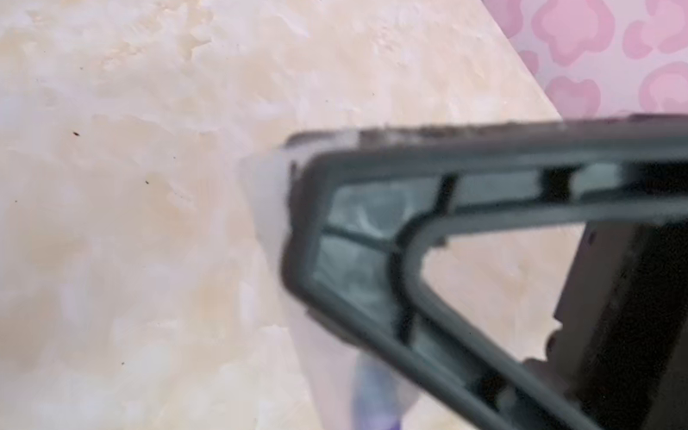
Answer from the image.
What depth does the camera see the point at (645, 375) at? No need to be exact.
Answer: 9 cm.
how far is it the point at (574, 174) to the point at (157, 209)
No need to be exact.
Answer: 27 cm.
In the actual world, the point at (181, 156) is how far from the point at (645, 18)? No need to be exact.
Answer: 50 cm.
Give the range difference of the point at (181, 156) relative to the point at (423, 334). No need to be exact.
Answer: 26 cm.
